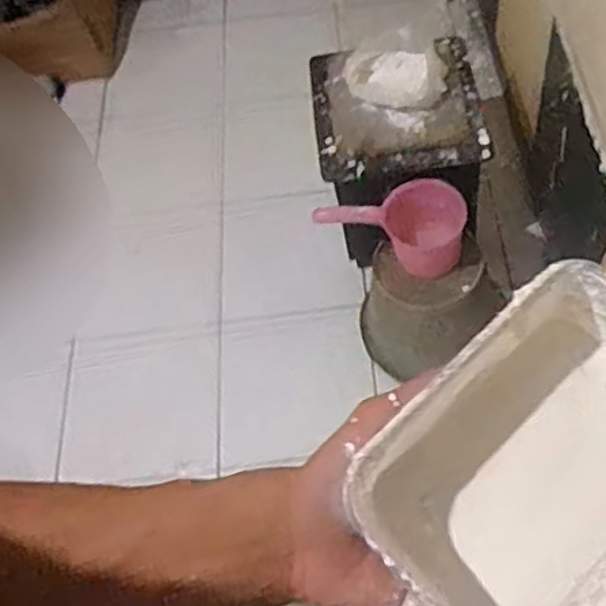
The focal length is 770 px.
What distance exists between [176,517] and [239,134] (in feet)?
4.920

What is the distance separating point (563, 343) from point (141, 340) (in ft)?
4.201

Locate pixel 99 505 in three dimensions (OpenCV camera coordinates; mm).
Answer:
(-98, 98, 408)

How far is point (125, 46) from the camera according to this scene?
189.7 centimetres

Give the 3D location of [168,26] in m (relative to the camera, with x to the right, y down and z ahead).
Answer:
(-0.353, -0.732, 2.034)

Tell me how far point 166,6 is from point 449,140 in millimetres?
1076

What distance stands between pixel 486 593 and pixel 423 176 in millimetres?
984

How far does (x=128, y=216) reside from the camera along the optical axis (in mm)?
1722

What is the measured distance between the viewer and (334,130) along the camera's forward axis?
1.307m

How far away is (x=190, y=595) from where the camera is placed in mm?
394

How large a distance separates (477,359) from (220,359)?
49.51 inches

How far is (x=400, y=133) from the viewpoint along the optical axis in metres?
1.260

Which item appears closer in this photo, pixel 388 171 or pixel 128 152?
pixel 388 171

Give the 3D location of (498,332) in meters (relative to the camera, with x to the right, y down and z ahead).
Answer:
(0.093, 0.014, 0.363)

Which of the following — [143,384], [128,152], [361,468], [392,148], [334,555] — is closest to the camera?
[361,468]

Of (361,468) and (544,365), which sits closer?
(361,468)

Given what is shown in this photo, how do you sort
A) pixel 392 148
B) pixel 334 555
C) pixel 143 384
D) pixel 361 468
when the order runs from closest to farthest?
pixel 361 468
pixel 334 555
pixel 392 148
pixel 143 384

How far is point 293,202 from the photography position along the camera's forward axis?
1.736 m

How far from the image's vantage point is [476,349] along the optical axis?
1.178 feet

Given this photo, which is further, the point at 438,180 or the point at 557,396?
the point at 438,180

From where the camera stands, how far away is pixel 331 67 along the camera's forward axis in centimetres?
132.3

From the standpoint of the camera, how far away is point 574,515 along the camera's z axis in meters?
0.371

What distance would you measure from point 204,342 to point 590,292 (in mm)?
1278
